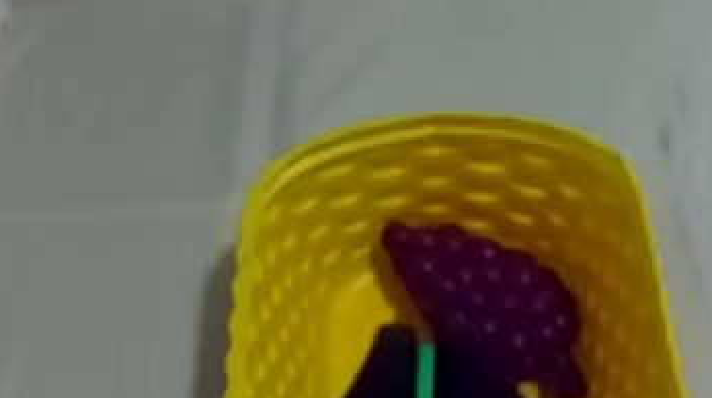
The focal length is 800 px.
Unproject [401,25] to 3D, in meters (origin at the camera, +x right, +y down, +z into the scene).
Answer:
(0.033, -0.128, 0.577)

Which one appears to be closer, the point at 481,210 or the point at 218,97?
the point at 481,210

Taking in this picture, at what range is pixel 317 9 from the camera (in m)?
0.60

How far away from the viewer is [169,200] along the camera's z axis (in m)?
0.53

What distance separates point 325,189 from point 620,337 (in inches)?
6.58

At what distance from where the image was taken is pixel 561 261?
0.42 metres

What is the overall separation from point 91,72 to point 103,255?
0.575 ft

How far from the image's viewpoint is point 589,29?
0.55m

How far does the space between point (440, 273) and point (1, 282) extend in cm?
30.6

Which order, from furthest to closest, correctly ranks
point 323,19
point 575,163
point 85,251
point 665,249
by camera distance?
1. point 323,19
2. point 85,251
3. point 665,249
4. point 575,163

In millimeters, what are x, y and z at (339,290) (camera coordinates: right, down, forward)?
(-9, 51, 441)

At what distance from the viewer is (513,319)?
40.3 cm

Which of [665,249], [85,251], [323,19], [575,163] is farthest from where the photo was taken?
[323,19]

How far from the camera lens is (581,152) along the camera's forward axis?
38.1cm

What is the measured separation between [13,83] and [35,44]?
0.04 metres

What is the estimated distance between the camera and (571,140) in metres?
0.38

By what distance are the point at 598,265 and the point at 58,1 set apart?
52.7 cm

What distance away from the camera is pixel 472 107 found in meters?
0.53

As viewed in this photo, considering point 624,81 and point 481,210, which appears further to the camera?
point 624,81

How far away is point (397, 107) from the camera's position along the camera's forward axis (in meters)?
0.54

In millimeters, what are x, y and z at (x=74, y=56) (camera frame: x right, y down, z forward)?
(-235, -115, 624)

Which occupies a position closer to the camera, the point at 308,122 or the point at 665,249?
the point at 665,249

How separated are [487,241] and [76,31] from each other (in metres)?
0.41
